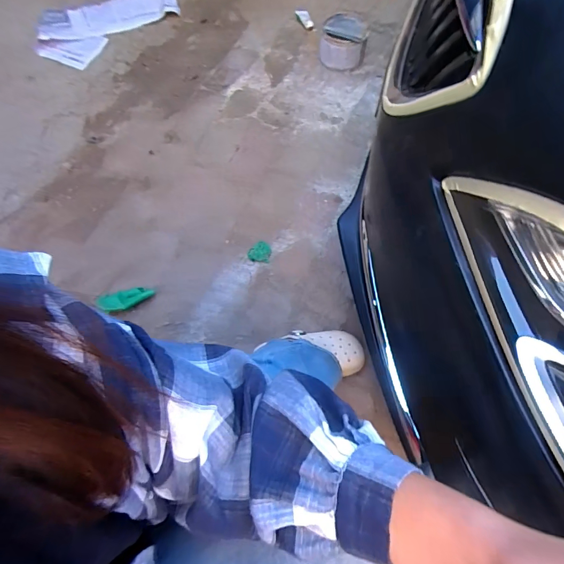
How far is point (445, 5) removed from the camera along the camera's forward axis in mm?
447

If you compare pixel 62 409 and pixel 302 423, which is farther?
pixel 302 423

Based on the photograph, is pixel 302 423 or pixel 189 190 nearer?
pixel 302 423

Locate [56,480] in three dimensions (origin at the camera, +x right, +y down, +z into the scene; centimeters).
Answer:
(-12.3, 10.8, 20.6)

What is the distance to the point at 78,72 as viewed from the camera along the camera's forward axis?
1316mm

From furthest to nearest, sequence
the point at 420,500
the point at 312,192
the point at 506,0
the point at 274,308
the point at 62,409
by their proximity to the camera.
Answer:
1. the point at 312,192
2. the point at 274,308
3. the point at 506,0
4. the point at 420,500
5. the point at 62,409

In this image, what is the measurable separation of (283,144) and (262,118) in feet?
0.382

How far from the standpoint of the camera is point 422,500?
0.224m

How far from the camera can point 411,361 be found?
457 millimetres

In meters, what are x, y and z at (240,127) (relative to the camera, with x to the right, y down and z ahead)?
(-0.131, -0.486, 1.188)

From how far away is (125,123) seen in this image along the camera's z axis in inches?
47.93

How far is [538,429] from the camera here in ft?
1.006

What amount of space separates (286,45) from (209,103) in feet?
1.183

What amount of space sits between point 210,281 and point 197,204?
0.790 ft

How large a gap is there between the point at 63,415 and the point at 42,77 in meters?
1.536

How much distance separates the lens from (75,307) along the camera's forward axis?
0.825 ft

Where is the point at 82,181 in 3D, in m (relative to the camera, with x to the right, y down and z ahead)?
(-0.604, -0.305, 1.140)

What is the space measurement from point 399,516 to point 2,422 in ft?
0.729

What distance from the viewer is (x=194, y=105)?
49.15 inches

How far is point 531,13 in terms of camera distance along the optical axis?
0.284 m

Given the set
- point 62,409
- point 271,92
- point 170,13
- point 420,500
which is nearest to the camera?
point 62,409

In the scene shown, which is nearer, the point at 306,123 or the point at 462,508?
the point at 462,508

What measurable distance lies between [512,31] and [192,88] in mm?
1178
